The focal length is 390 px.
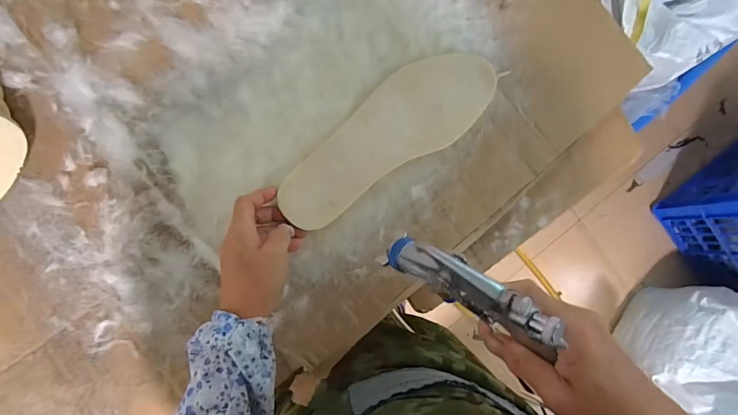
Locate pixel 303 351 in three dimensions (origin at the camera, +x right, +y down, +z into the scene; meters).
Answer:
(-0.068, 0.149, 0.409)

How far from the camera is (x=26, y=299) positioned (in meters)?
0.41

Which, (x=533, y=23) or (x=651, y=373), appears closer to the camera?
(x=533, y=23)

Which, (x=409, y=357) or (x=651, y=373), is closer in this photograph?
(x=409, y=357)

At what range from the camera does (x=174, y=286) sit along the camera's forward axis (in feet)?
1.40

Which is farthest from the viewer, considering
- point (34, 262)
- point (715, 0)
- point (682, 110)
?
point (682, 110)

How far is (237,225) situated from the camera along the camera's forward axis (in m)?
0.34

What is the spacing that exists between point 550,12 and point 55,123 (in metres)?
0.56

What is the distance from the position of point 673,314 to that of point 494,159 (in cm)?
103.4

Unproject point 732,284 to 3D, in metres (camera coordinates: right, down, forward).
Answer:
(1.063, 0.225, 1.153)

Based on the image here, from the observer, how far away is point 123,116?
0.39 m

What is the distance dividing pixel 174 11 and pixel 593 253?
1.35m

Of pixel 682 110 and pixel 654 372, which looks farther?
pixel 682 110

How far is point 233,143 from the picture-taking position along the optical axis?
16.19 inches

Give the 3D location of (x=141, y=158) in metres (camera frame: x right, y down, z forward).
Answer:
(-0.223, -0.048, 0.385)

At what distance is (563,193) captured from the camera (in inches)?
19.35

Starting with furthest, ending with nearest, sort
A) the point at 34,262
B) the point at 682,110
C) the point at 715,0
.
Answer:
the point at 682,110
the point at 715,0
the point at 34,262

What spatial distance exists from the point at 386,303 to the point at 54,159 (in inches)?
15.25

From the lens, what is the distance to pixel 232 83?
0.41m

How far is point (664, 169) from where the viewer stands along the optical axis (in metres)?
1.32

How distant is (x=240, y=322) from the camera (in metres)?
0.29

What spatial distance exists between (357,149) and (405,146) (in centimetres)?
5.2

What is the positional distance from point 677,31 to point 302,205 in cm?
56.4
